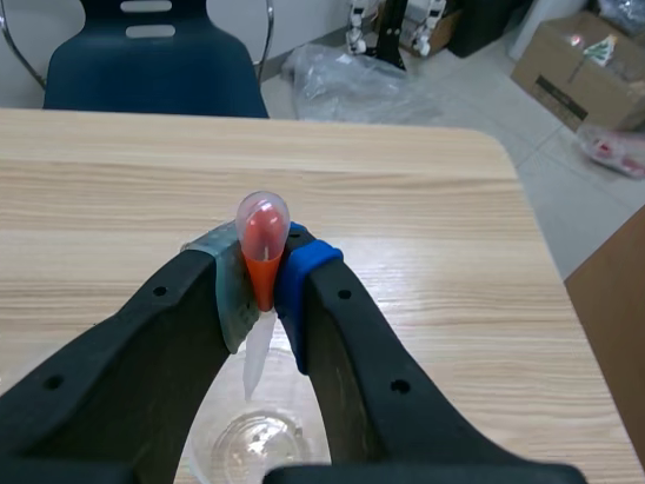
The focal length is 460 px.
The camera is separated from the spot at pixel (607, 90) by 159 centimetres.
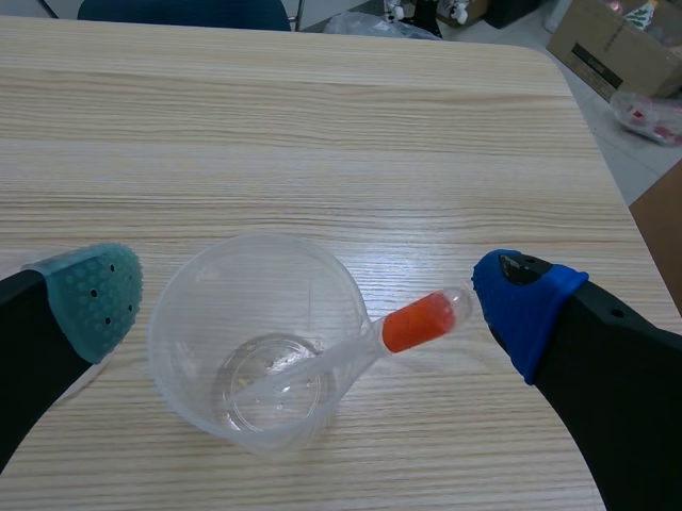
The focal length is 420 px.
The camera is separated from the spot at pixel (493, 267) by 11 centimetres.
